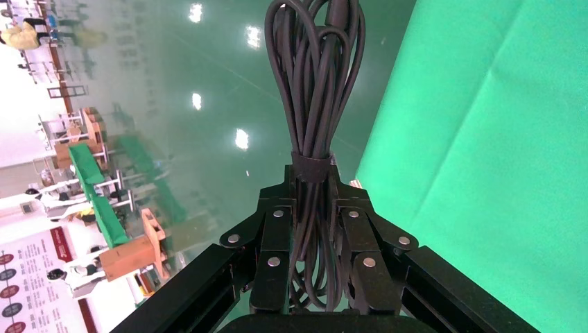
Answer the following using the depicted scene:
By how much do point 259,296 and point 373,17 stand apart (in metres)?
0.420

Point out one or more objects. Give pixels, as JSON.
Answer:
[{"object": "data cable", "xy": [313, 91]}]

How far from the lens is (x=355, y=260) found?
0.313 ft

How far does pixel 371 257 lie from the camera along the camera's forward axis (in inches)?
3.78

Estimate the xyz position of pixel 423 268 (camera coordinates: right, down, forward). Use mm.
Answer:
(41, 31, 95)

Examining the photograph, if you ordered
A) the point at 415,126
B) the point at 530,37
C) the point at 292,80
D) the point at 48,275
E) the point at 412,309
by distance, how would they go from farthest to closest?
the point at 48,275
the point at 415,126
the point at 530,37
the point at 292,80
the point at 412,309

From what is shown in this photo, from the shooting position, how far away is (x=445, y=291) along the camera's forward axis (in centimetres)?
8.7

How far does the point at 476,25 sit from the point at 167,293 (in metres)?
0.373

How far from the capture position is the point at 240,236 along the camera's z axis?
4.32 inches

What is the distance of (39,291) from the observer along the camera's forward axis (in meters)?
4.075

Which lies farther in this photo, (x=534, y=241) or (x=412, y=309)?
(x=534, y=241)

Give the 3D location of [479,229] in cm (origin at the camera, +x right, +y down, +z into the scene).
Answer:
(22.3, 7.3, 36.2)

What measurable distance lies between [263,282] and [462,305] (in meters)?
0.056

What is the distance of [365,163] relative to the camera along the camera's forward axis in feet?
1.544

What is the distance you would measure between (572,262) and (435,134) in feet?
0.617

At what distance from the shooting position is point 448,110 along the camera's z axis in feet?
1.163

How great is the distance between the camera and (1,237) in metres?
4.310

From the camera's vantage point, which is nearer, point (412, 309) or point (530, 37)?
point (412, 309)
